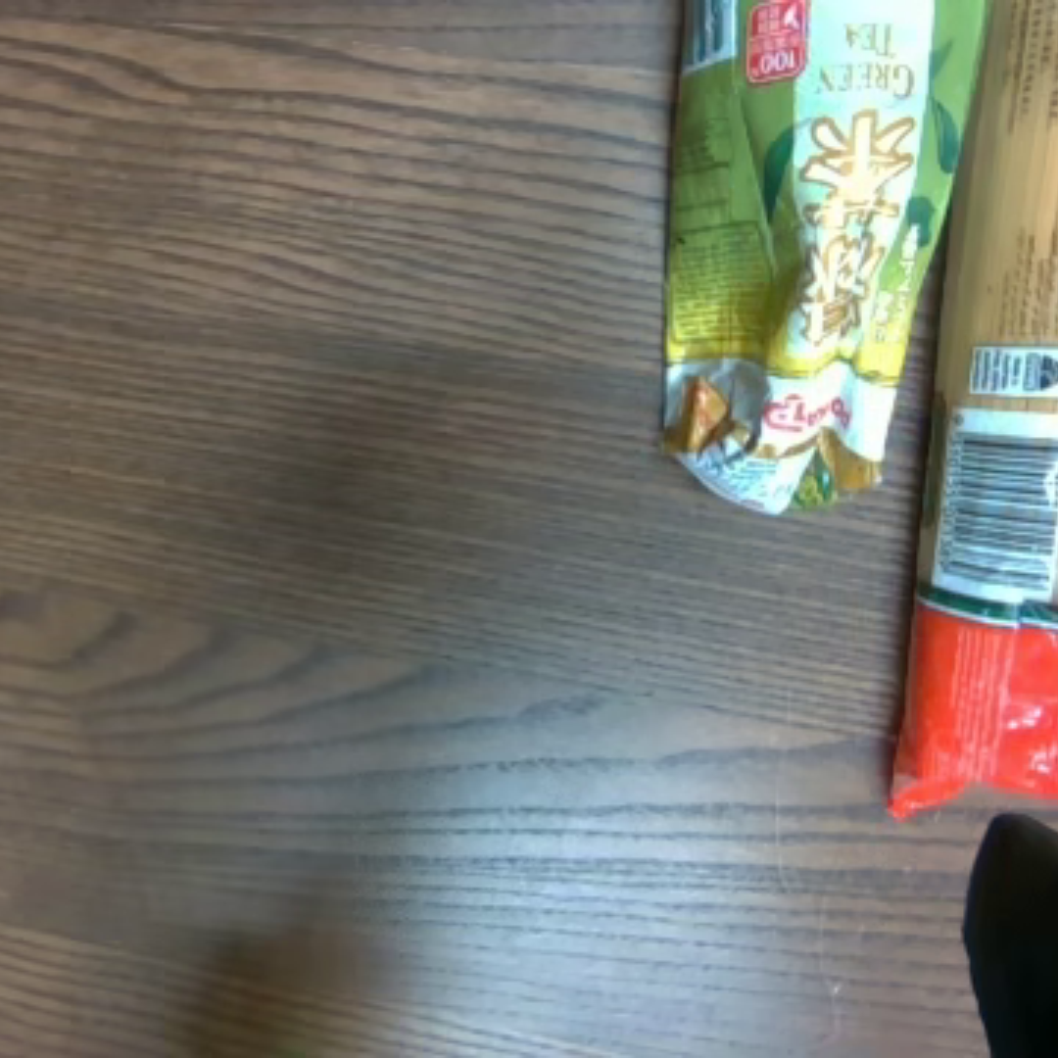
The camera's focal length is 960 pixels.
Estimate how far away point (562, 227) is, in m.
0.248
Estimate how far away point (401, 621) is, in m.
0.280
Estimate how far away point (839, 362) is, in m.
0.204
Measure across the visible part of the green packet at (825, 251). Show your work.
Physical size ≈ 6.1 cm
Edges: (670, 236), (931, 262)
Size in pixels = √((931 - 670)² + (262 - 236)²) = 262 px
